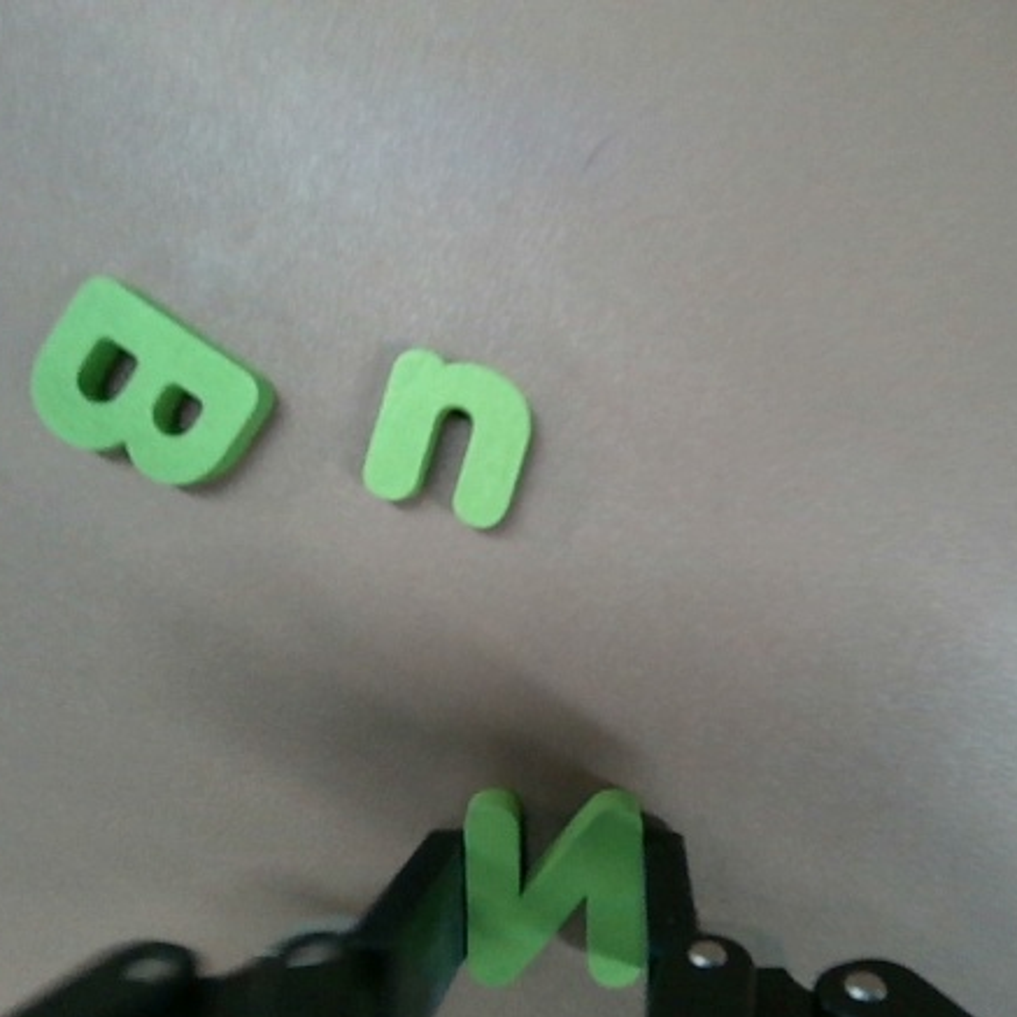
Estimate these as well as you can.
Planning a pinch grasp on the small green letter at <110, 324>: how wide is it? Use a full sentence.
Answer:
Side to side, the width of the small green letter at <110, 324> is about 2.2 cm.
